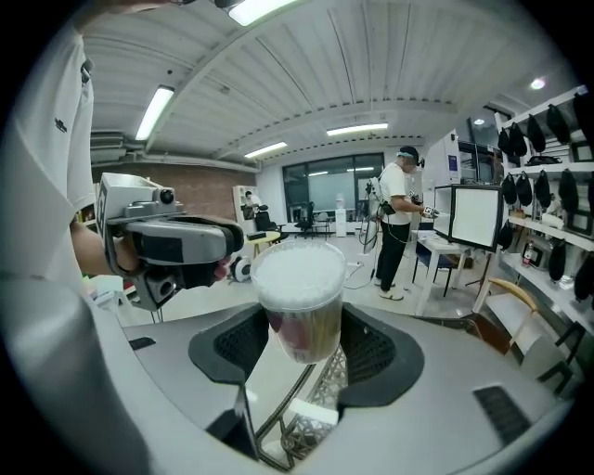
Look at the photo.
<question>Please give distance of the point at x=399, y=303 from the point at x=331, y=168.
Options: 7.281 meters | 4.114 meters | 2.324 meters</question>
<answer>4.114 meters</answer>
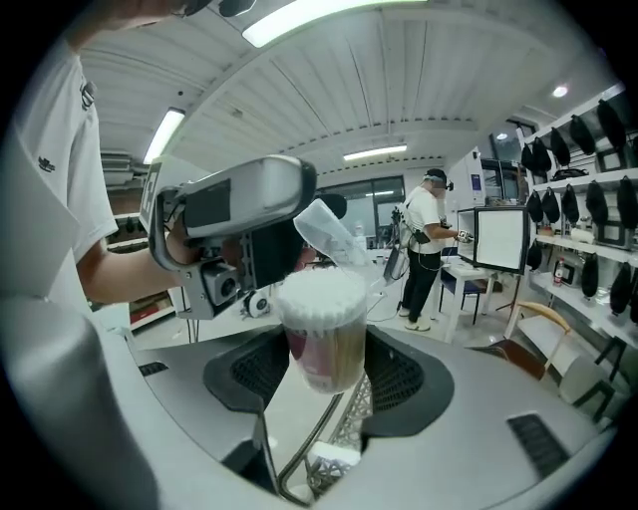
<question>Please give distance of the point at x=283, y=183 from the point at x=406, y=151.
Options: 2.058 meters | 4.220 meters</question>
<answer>4.220 meters</answer>
